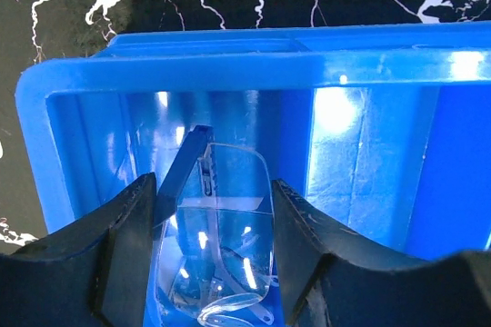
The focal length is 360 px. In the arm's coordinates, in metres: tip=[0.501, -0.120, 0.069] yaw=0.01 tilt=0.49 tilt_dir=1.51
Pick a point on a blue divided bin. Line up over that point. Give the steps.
Blue divided bin: at (381, 120)
Where the gripper would land: (213, 141)
Offset right in the image: about 0.090 m
Offset up in the image: about 0.014 m
Image right, in the arm's axes = (cos(yaw), sin(yaw)) = (cos(0.01), sin(0.01)) = (1.000, 0.010)
Image up, in the arm's axes = (-sin(yaw), cos(yaw)) = (-0.010, 1.000)
Move = offset right * image right + offset up * image up = 0.090 * (1.000, 0.010) + 0.014 * (-0.010, 1.000) = (0.090, 0.015) m
New position = tip + move = (0.501, -0.120) + (0.090, 0.015) = (0.591, -0.105) m
Distance to move = sqrt(0.090^2 + 0.015^2) = 0.091 m
Already lined up (within 0.02 m)? 0.091 >= 0.02, so no
